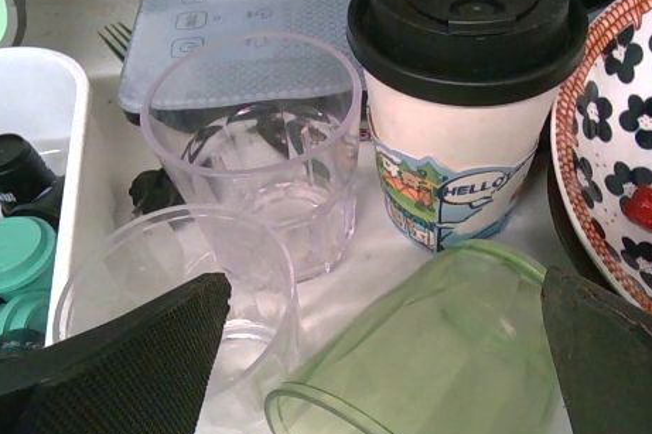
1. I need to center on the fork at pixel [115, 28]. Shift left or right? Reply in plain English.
Relative to the gripper, the fork at pixel [115, 28] is on the left.
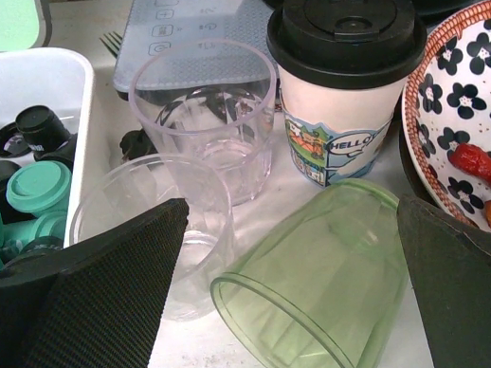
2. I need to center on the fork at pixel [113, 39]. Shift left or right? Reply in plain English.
Relative to the gripper, the fork at pixel [113, 39] is on the left.
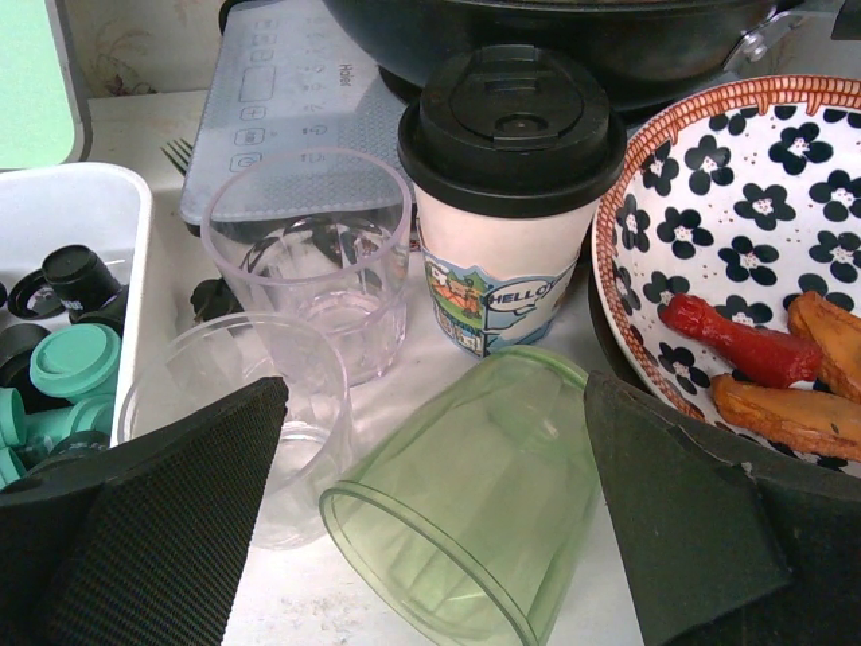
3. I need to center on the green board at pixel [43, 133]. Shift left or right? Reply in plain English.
Relative to the gripper, the green board at pixel [43, 133] is on the left.
